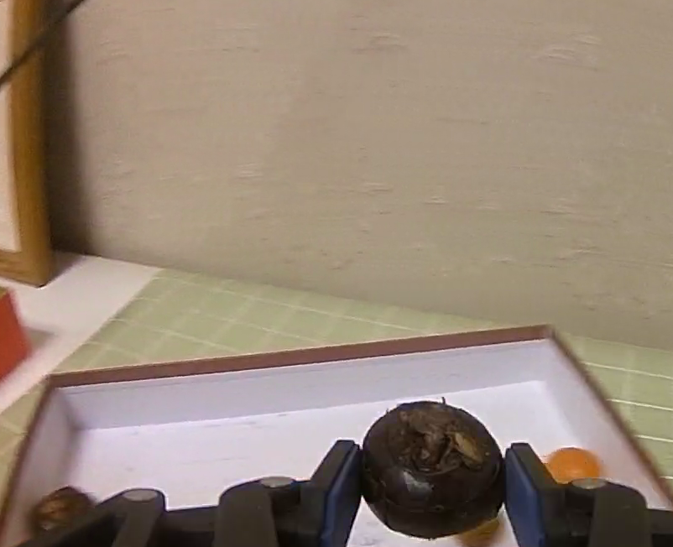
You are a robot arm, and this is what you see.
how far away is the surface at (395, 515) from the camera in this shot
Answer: 128 mm
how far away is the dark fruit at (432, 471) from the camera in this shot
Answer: 126 mm
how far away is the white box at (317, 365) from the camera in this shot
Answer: 373 mm
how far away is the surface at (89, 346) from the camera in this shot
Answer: 463 mm
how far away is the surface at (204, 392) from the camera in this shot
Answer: 373 mm
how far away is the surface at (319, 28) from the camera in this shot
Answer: 449 mm
